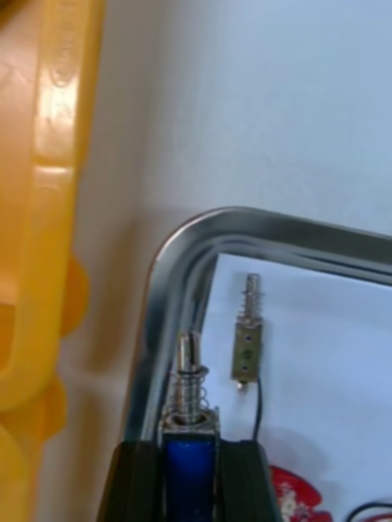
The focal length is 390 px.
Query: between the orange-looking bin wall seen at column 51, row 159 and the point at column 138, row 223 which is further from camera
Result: The point at column 138, row 223
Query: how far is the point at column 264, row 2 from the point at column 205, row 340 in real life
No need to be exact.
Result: 16cm
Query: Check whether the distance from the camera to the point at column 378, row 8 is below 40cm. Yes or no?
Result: Yes
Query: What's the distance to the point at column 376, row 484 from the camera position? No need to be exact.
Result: 22cm
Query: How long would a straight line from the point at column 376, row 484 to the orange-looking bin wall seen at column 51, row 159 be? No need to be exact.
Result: 23cm
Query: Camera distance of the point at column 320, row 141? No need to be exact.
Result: 19cm
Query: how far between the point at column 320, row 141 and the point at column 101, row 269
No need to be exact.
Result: 13cm
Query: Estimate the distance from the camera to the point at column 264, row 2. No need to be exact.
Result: 18cm
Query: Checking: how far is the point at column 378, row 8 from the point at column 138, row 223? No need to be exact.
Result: 15cm
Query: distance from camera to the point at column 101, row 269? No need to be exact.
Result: 20cm
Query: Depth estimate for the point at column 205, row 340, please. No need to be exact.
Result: 20cm
